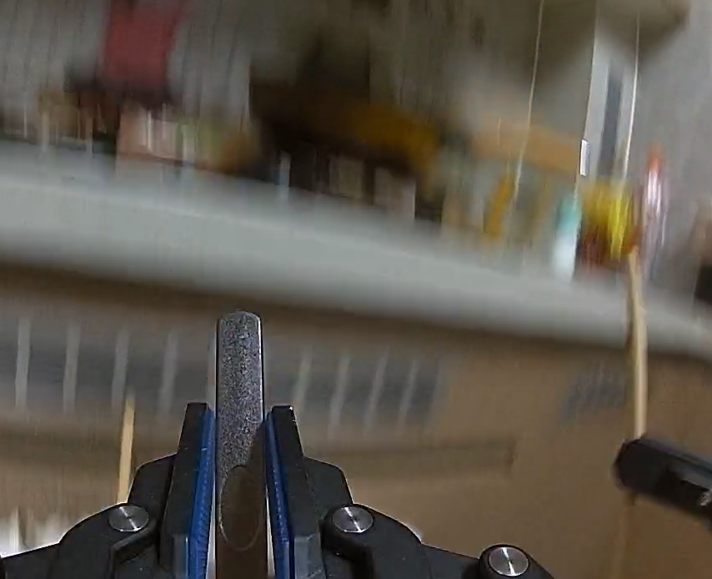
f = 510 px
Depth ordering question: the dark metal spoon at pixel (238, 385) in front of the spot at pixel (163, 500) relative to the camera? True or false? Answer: false
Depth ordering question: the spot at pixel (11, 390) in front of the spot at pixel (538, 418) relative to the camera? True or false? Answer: true
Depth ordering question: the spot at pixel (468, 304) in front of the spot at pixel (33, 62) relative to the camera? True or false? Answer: true
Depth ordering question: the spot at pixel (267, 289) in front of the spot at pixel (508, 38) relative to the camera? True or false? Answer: true
